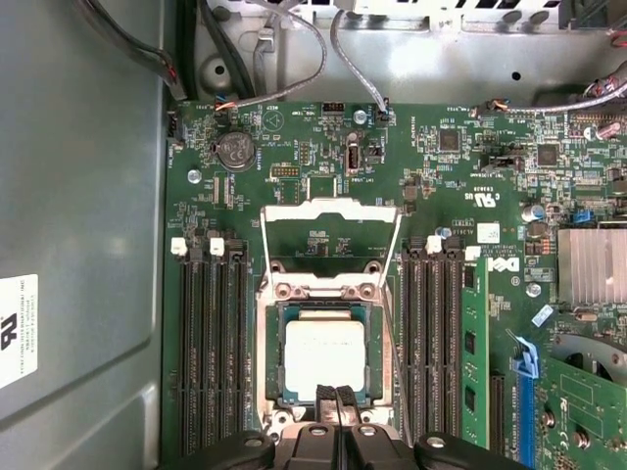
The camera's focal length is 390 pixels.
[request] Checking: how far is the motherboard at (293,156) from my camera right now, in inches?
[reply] 8.8 in
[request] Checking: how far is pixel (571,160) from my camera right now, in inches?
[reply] 8.9 in
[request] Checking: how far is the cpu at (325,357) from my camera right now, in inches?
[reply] 8.2 in
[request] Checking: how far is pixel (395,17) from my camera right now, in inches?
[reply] 9.4 in
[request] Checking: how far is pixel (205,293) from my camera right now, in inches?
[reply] 8.5 in
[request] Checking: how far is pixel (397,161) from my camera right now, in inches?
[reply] 8.8 in
